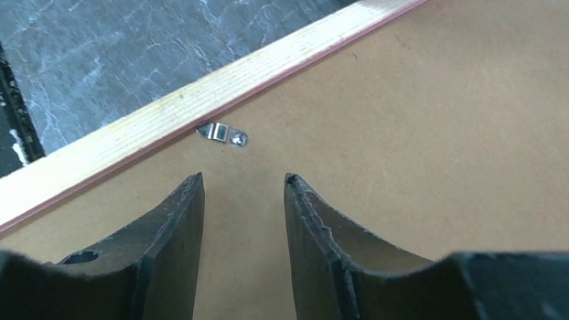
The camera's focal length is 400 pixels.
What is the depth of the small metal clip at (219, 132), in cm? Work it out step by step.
True size: about 2.2 cm
Edges: (199, 127), (247, 139)
Size in the image = sqrt((247 - 199)^2 + (139 - 127)^2) = 49 px
Distance = focal length * true size / size in the image = 400 * 2.2 / 49 = 18.0 cm
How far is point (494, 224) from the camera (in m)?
0.197
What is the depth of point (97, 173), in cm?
14.9
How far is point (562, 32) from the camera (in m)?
0.248
